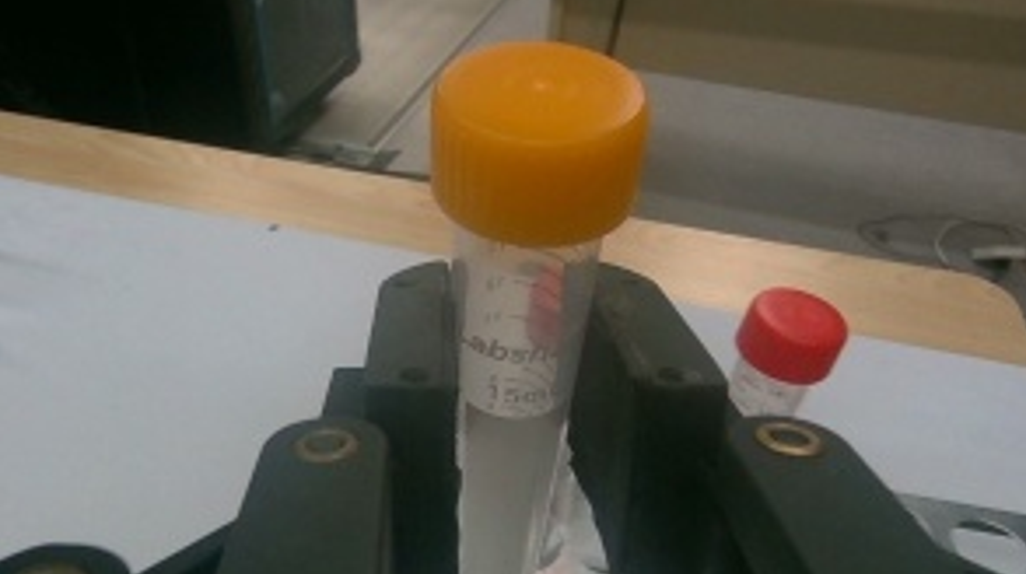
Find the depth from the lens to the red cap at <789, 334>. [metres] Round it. About 0.16 metres from the camera.
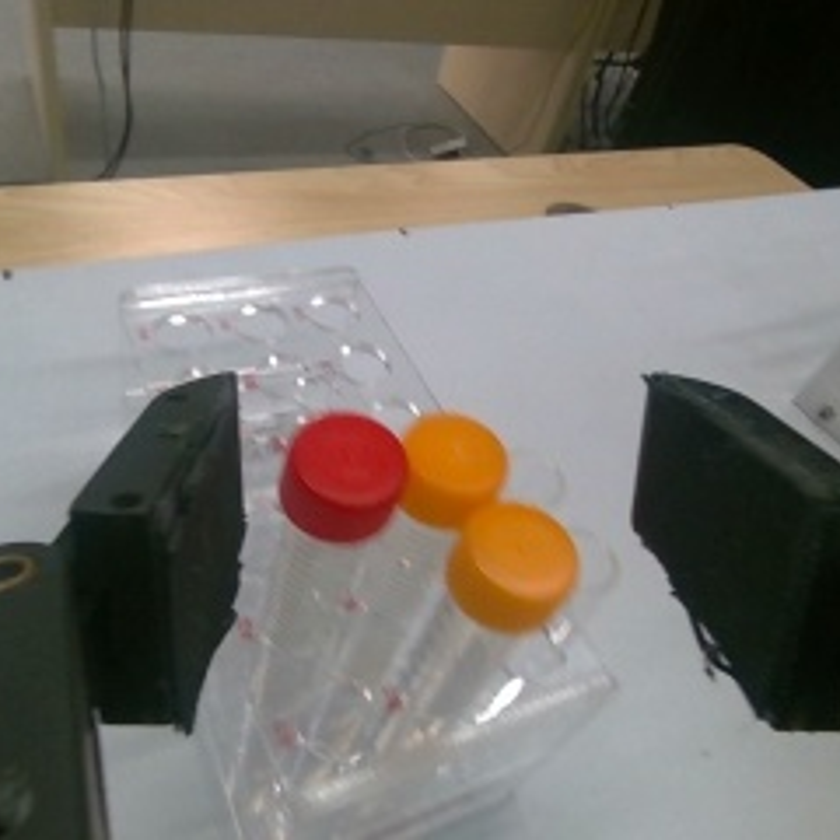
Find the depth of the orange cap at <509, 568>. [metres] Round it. About 0.12 metres from the camera.
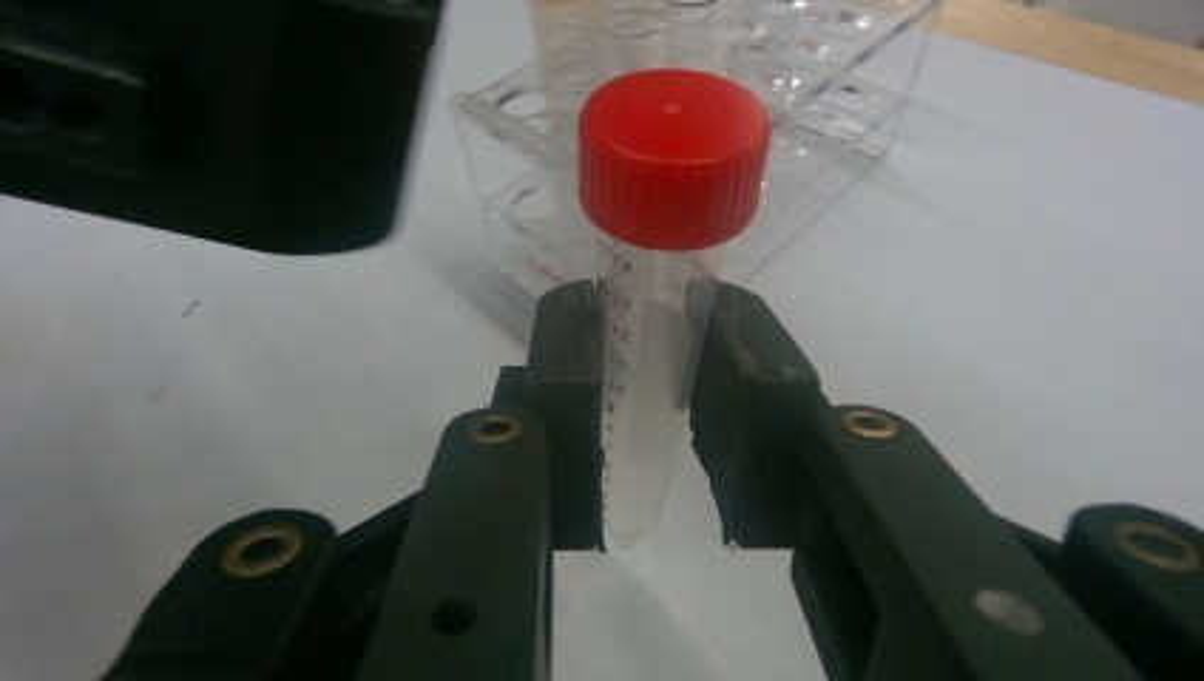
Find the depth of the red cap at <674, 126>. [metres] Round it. About 0.06 metres from the camera.
